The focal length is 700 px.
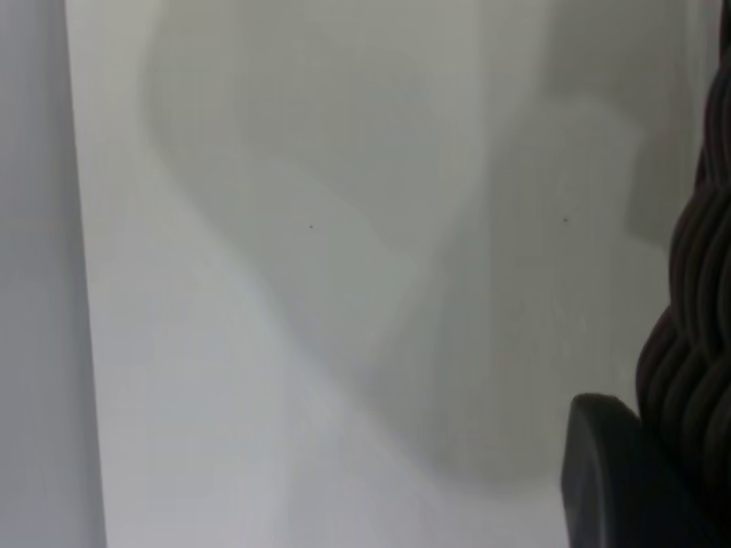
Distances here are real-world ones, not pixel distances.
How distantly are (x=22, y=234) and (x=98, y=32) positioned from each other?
107 mm

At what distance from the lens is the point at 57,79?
34.6 cm

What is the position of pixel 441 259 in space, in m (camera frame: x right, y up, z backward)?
(0.023, 0.008, -0.239)

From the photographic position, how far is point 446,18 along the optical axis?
23.4 centimetres

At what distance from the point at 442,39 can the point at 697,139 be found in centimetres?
8.8

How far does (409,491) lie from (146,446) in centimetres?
14.8

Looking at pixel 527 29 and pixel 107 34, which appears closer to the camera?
pixel 527 29

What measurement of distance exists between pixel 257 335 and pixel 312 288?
0.036 metres

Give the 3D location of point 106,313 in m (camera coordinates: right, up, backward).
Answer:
(-0.130, -0.015, -0.344)

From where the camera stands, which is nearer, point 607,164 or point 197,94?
point 607,164

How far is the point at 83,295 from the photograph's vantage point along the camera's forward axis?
35.1 cm

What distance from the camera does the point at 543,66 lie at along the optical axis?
0.216 m

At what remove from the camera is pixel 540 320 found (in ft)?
0.724

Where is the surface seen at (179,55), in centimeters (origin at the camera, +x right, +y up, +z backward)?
(-8.4, 9.9, -30.8)

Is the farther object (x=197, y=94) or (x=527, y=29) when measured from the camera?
(x=197, y=94)

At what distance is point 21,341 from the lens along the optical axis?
0.354m

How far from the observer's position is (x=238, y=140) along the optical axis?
0.292m

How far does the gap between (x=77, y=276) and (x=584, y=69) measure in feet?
0.857

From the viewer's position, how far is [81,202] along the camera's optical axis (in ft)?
1.143

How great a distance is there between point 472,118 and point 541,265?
0.054 m

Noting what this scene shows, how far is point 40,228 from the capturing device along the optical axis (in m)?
0.353
